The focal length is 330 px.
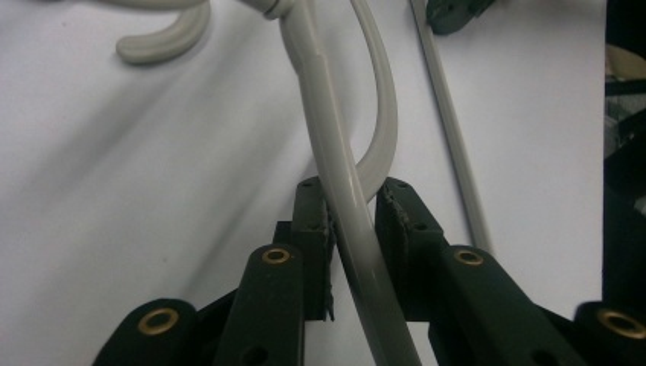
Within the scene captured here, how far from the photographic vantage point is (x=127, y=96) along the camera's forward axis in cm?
13.0

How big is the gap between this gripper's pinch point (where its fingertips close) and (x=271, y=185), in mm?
35

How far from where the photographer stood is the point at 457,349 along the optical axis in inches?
2.34

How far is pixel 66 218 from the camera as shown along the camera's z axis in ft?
0.35

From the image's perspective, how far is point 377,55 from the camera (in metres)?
0.16

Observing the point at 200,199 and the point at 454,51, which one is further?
the point at 454,51

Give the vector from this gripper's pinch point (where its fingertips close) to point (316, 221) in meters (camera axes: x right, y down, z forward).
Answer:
(-0.011, 0.002, -0.033)

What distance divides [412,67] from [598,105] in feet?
0.42

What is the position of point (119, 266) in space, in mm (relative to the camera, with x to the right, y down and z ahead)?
(-66, 27, 107)

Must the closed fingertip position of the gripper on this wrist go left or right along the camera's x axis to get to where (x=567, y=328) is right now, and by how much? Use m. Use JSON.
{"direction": "right", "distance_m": 0.033}

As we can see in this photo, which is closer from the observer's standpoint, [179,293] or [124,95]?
[179,293]

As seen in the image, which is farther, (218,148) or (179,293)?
(218,148)

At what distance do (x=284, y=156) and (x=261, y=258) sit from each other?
0.241 feet

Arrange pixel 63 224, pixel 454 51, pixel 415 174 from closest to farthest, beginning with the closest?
pixel 63 224 < pixel 415 174 < pixel 454 51

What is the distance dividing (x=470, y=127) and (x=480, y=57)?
5.4 cm

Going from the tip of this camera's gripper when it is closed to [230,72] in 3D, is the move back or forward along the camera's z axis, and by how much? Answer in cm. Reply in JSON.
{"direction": "forward", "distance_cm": 3.3}

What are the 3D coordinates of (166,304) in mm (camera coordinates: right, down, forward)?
(-29, 22, 60)

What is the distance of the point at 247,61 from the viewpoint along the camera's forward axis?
0.15 m

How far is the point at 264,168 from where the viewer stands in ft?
0.44

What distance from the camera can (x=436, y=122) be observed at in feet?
0.55

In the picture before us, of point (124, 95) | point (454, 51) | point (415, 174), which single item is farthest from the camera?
point (454, 51)

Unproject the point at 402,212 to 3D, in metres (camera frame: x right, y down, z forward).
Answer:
(0.020, 0.007, 0.084)

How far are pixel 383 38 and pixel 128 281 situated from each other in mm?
163

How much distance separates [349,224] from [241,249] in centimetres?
5.0

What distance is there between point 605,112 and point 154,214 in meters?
0.26

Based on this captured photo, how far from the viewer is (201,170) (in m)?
0.13

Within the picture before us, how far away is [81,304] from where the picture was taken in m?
0.10
